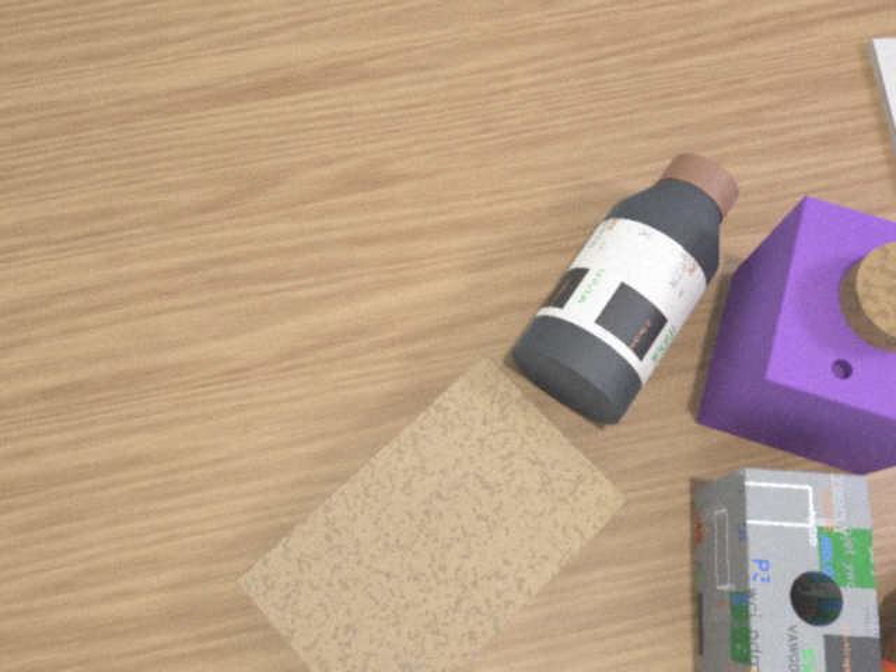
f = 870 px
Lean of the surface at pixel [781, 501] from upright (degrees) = 90
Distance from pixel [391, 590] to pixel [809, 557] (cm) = 13.8
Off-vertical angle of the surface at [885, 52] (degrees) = 89
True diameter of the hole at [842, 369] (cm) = 0.7
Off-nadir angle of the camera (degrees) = 17
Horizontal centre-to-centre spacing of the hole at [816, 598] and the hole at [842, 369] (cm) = 7.0
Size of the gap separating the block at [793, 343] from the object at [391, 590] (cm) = 4.6
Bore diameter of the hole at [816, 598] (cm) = 1.7
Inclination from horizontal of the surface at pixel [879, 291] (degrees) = 0
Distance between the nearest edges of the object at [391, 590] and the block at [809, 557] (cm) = 3.0
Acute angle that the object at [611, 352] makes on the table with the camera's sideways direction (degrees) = 55
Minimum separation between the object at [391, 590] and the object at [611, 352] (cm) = 0.7
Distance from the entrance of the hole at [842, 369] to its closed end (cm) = 0.6
